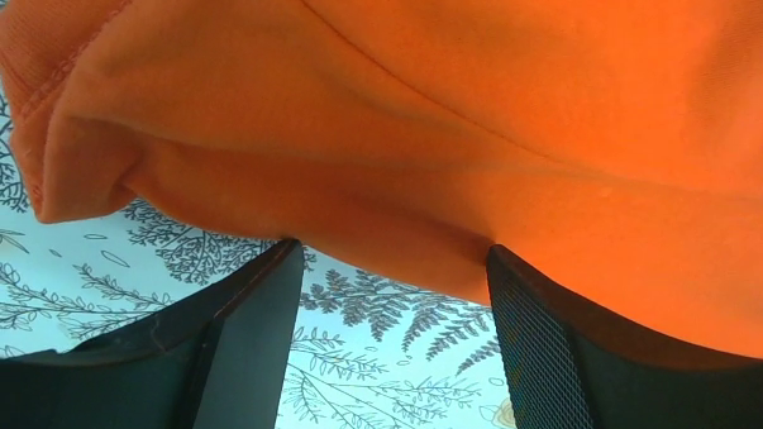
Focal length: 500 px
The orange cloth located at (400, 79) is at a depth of 105mm.
